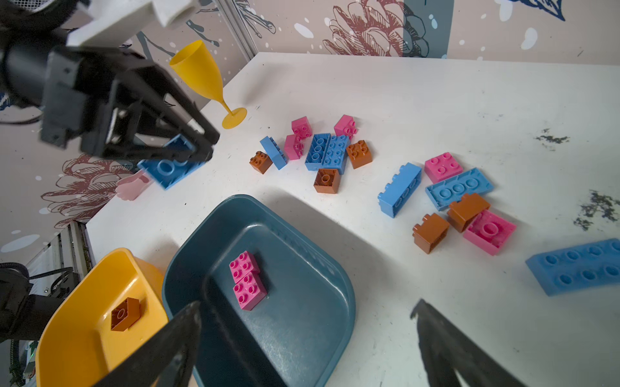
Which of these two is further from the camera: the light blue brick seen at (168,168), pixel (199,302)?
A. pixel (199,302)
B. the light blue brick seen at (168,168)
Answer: A
